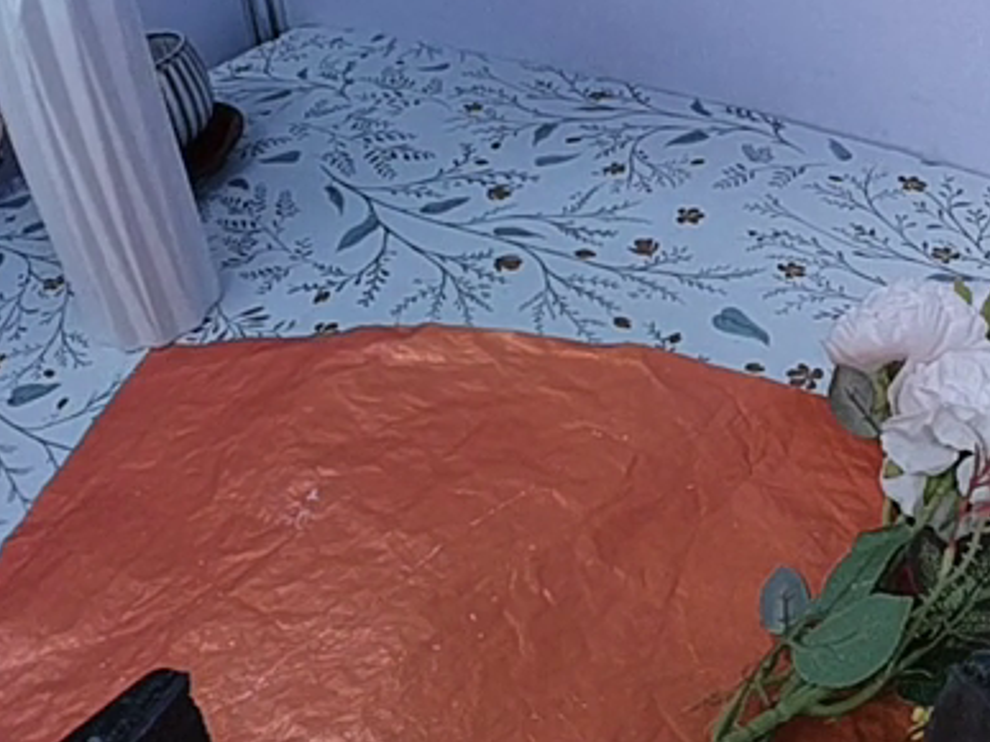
The way the orange paper at pixel (448, 569) must go, vertically in the frame, to land at the vase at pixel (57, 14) is up.
The gripper lines up with the orange paper at pixel (448, 569) by moving to the left.
In this photo, the way the orange paper at pixel (448, 569) must go, left or right, to reach the vase is left.
